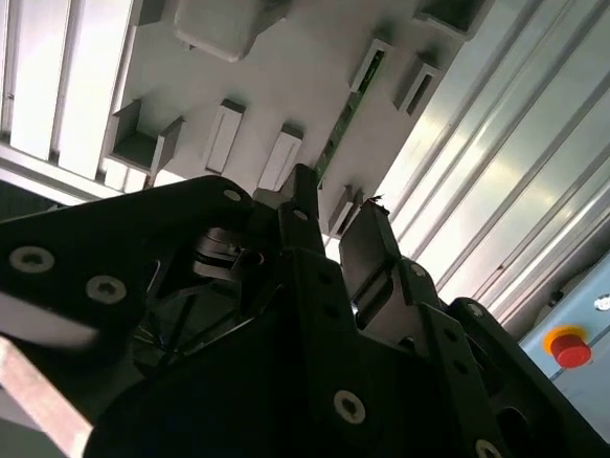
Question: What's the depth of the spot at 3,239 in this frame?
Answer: 6.7 cm

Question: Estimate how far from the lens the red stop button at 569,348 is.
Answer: 34.6 cm

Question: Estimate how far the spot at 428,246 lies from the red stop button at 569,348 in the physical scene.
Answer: 14.4 cm

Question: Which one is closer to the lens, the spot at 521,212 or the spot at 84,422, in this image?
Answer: the spot at 84,422

